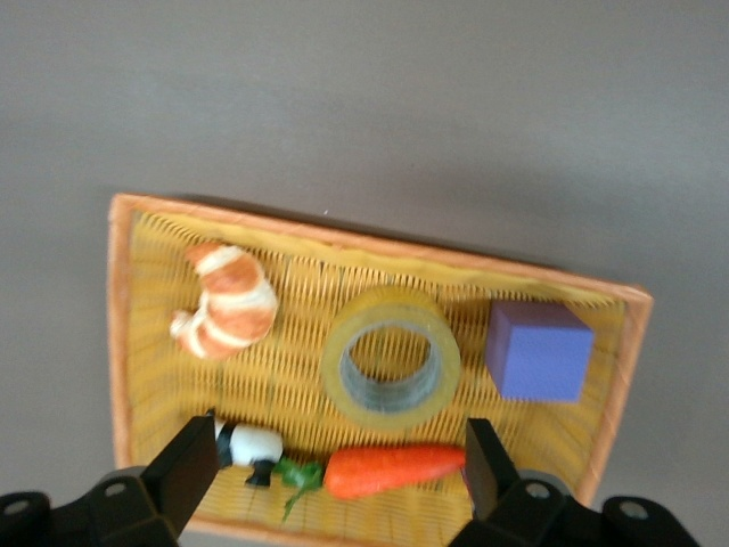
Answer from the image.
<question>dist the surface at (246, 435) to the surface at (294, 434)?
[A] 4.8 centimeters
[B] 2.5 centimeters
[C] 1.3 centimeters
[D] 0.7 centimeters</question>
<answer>[A]</answer>
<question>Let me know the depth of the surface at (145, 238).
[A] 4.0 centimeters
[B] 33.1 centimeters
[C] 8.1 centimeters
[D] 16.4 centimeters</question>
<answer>[B]</answer>
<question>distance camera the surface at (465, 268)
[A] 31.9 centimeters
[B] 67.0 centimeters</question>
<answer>[A]</answer>
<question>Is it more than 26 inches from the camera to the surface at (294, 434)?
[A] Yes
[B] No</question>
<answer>[B]</answer>
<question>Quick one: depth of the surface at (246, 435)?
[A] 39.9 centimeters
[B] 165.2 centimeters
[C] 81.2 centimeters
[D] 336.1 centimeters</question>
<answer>[A]</answer>
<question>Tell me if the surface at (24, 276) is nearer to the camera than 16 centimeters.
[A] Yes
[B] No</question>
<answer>[B]</answer>
